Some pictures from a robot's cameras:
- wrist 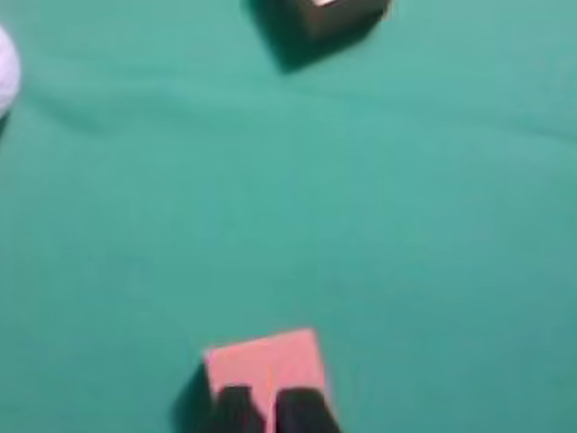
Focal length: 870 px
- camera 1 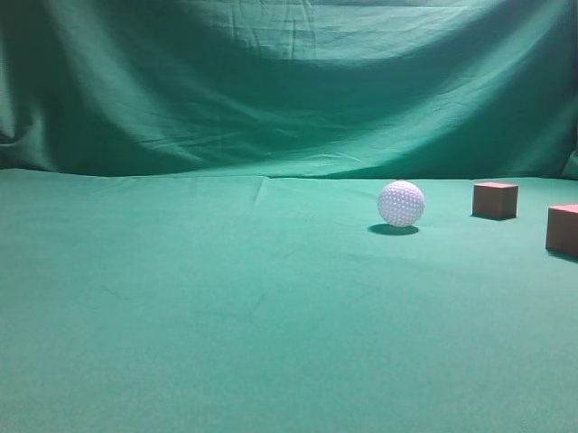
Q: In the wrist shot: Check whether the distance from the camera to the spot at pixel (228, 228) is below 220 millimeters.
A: No
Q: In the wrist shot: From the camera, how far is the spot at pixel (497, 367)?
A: 280 millimeters
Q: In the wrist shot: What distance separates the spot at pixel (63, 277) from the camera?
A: 276 millimeters
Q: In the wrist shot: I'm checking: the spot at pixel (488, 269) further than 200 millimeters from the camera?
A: Yes
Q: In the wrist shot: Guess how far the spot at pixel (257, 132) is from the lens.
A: 288 millimeters
